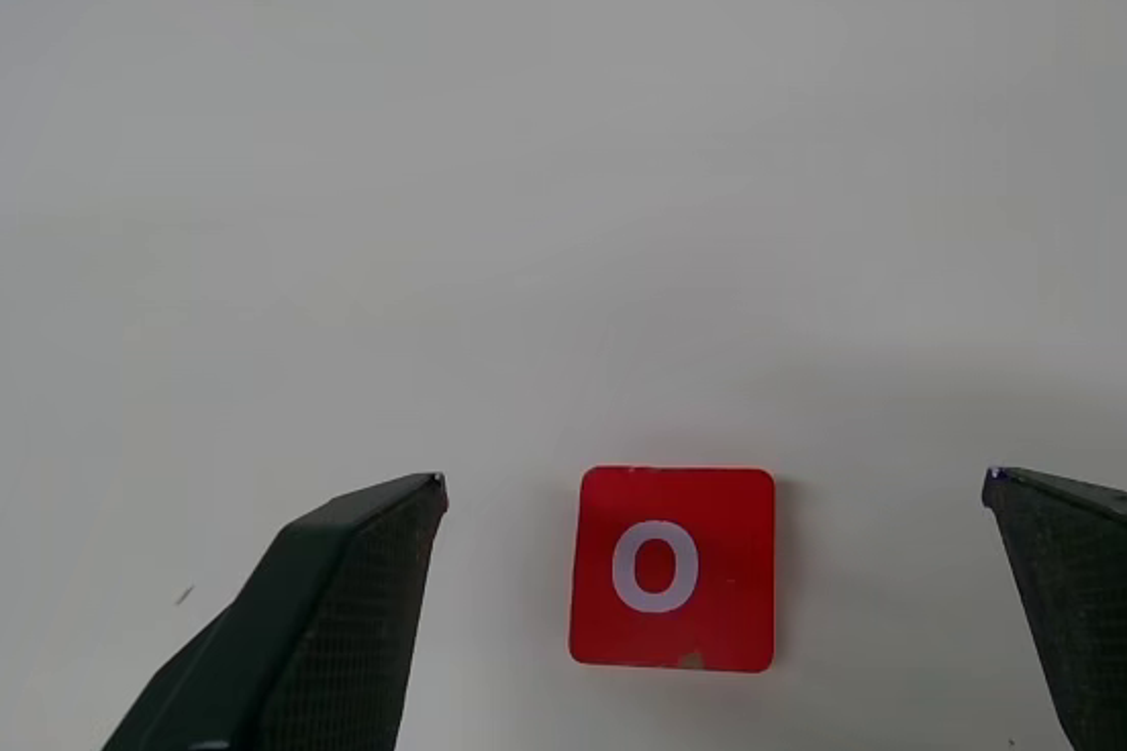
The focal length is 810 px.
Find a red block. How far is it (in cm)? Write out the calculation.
Position in the image: (674, 586)
Endpoints: (575, 563), (773, 572)
Size in the image = sqrt((773 - 575)^2 + (572 - 563)^2) = 198 px
True size: about 2.9 cm
Distance = focal length * true size / size in the image = 810 * 2.9 / 198 = 11.9 cm
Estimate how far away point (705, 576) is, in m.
0.119
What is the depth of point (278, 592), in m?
0.067
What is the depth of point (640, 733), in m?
0.117
